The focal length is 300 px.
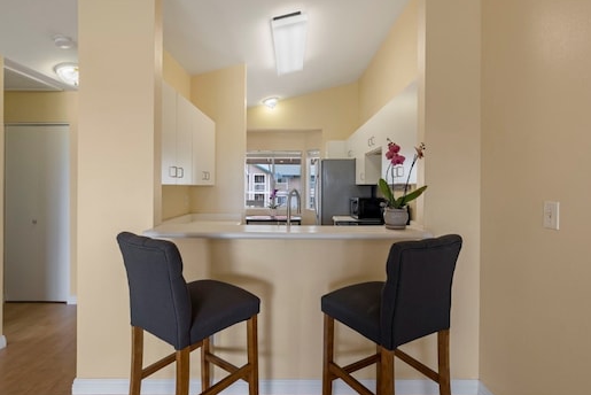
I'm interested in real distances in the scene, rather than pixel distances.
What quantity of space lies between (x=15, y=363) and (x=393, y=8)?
164 inches

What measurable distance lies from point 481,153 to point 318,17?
1774 mm

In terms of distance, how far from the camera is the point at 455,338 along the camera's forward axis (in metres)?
1.89

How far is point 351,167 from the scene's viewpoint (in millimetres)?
4143

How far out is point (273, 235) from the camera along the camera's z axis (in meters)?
1.71

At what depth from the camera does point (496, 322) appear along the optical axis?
175cm

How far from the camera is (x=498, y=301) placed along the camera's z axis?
1.72 meters

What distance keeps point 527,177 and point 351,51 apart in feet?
8.96

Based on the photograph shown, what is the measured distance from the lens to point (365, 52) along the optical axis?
12.2ft

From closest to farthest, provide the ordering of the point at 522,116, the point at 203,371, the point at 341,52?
the point at 522,116, the point at 203,371, the point at 341,52

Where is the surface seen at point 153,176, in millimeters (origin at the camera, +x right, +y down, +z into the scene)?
(-864, -133, 1829)

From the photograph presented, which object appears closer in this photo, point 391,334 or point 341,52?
point 391,334

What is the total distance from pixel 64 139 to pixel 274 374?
331 centimetres

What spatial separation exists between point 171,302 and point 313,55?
3.16 metres

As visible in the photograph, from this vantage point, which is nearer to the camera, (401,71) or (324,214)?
(401,71)

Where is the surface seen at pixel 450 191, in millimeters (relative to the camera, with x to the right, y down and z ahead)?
(938, -43, 1843)

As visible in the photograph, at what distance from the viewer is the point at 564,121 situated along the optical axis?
1.26 m

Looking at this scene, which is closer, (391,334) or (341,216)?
(391,334)

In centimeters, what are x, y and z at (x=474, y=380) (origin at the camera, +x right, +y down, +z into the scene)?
(109, 111, 190)

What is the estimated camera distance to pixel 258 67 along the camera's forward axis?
3525 mm

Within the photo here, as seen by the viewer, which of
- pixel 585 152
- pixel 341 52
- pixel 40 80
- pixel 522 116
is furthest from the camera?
pixel 341 52

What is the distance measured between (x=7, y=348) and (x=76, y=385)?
1136mm

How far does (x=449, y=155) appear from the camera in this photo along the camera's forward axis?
1.84 m
